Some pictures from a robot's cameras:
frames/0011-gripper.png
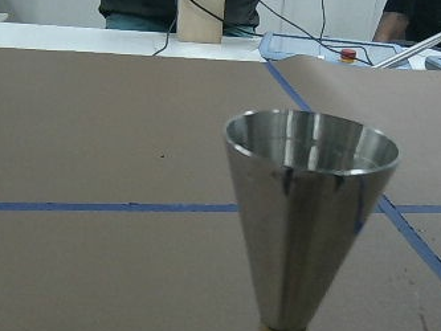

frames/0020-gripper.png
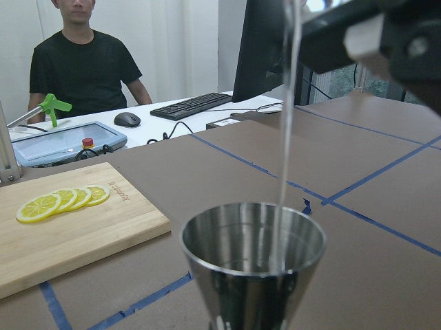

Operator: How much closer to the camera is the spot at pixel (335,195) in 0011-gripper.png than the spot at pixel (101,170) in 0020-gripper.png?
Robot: 16.5 inches.
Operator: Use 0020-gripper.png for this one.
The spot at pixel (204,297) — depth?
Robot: 9.0 inches.
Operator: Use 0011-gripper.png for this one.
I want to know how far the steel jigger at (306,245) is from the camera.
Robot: 6.1 inches.
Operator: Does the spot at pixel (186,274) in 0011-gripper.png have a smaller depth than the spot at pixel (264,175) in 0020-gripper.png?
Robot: Yes.
